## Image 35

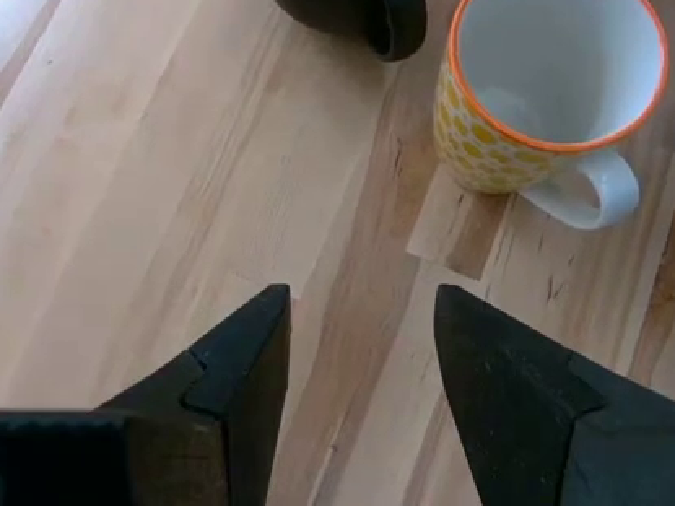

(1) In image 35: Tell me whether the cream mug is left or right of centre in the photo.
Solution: right
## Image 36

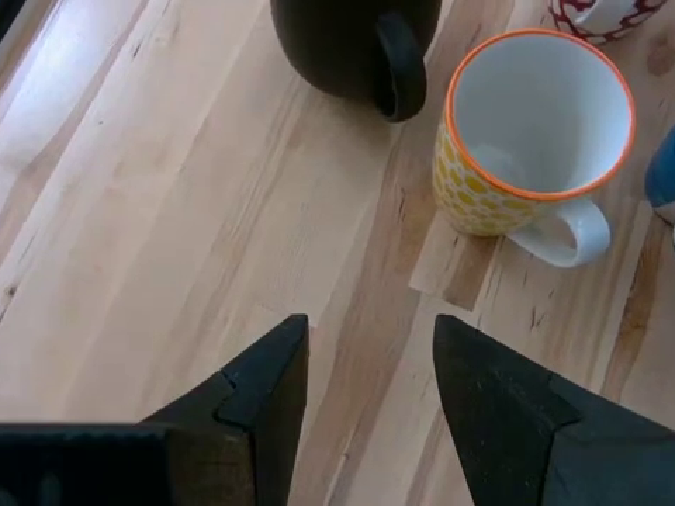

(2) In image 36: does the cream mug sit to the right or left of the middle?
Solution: right
